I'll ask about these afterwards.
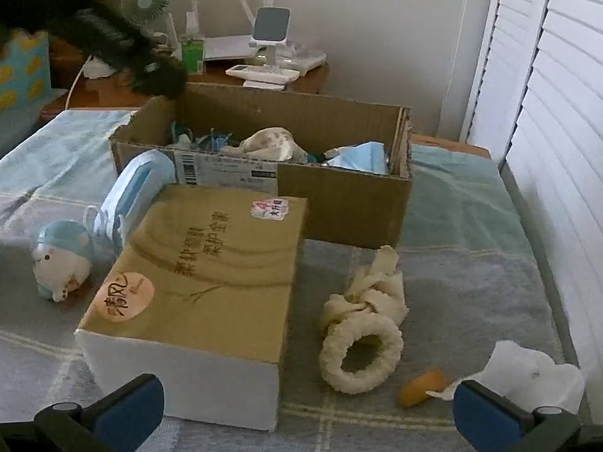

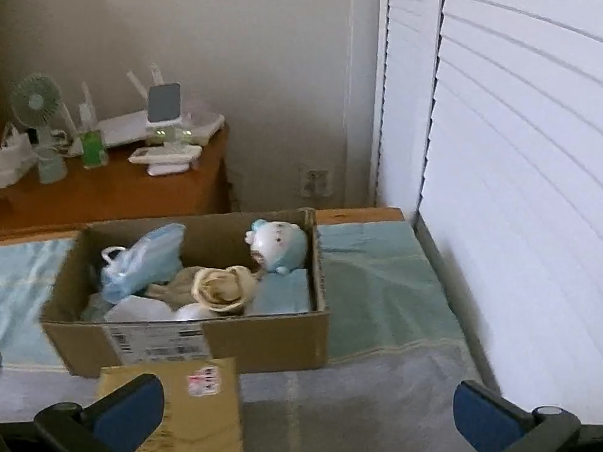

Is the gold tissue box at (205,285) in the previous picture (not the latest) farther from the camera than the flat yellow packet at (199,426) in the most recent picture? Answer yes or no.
no
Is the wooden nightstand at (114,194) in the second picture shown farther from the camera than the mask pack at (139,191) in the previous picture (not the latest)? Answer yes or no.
yes
